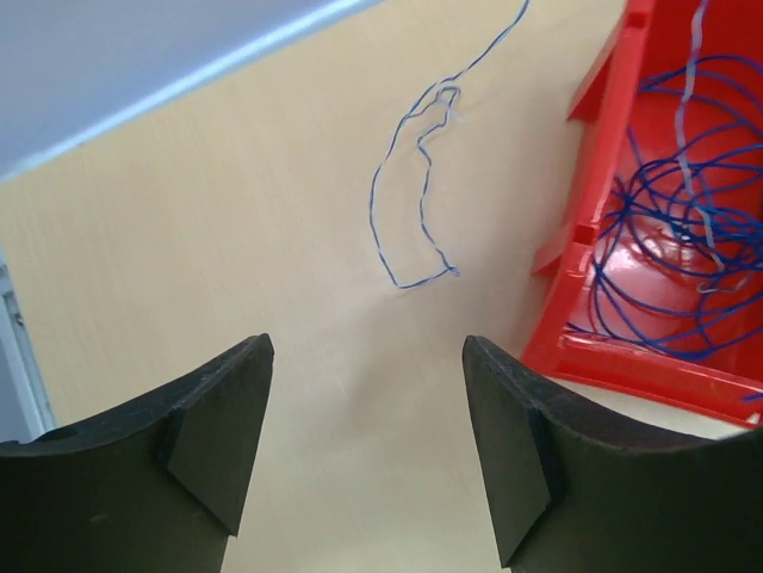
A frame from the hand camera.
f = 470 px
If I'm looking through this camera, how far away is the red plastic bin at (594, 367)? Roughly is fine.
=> 20 cm
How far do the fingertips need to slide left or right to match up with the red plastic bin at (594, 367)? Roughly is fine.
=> 10 cm right
